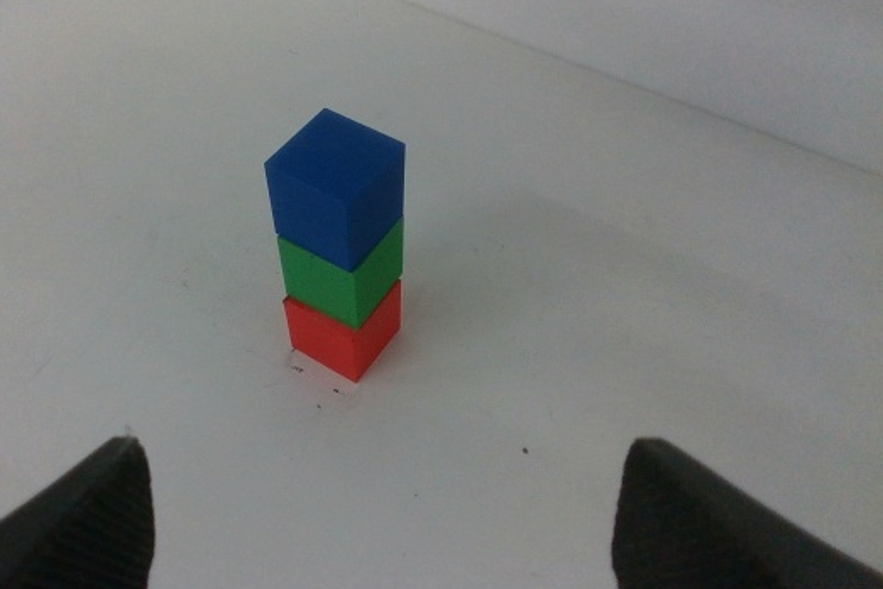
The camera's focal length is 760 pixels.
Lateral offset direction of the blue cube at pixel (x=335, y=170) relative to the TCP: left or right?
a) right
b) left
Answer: b) left
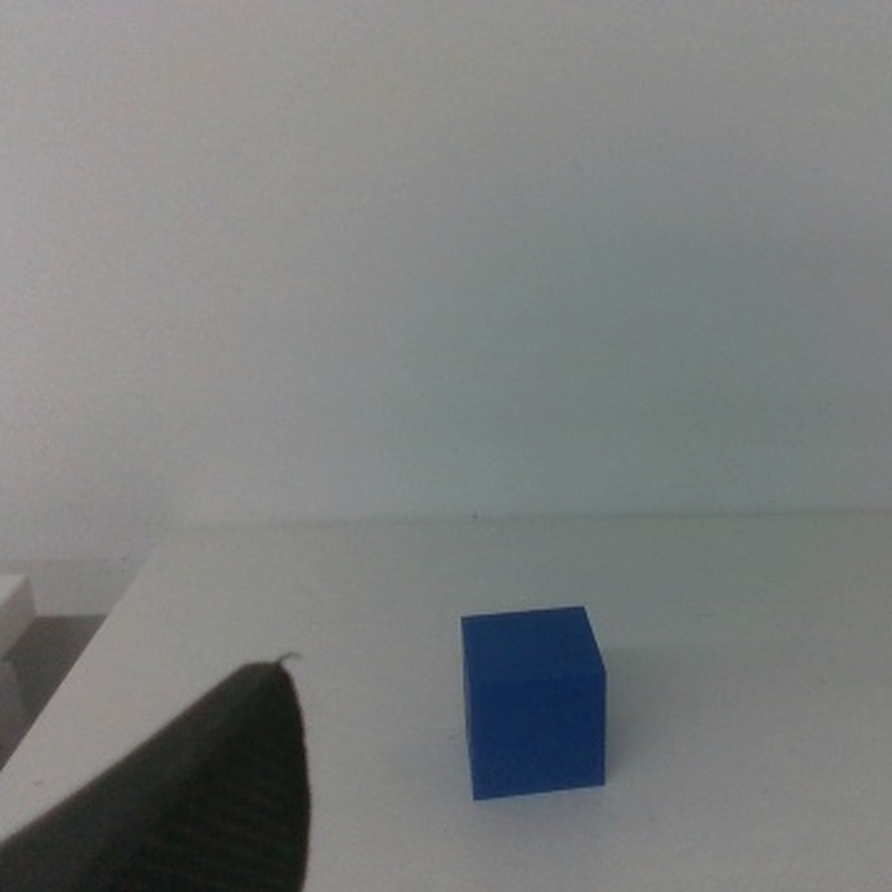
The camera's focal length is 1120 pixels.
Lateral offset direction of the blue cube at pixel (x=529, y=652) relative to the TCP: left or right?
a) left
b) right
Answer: a) left
